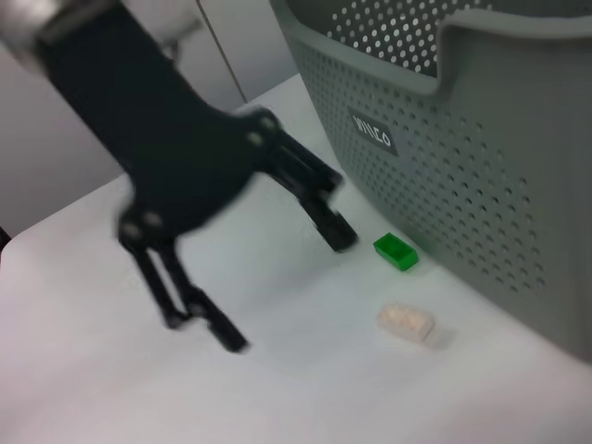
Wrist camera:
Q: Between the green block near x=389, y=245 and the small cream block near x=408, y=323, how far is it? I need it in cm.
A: About 6.7 centimeters, straight-line.
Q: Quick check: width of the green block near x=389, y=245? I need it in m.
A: That'd be about 0.017 meters.
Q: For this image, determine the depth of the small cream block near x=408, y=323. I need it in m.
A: 0.349 meters or so.
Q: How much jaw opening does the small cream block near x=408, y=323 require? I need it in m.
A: The small cream block near x=408, y=323: about 0.019 meters.
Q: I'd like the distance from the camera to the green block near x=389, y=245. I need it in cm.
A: Roughly 39.6 centimeters.
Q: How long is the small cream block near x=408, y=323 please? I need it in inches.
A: Around 1.4 inches long.
